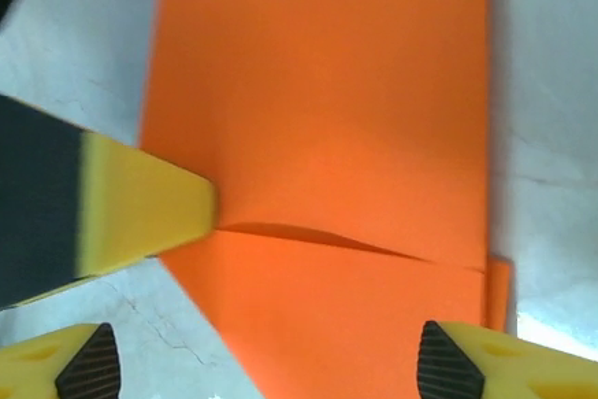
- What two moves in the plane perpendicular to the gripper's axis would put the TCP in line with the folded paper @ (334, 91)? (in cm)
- right 1.7 cm, up 2.5 cm
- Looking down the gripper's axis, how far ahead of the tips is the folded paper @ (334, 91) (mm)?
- 62 mm
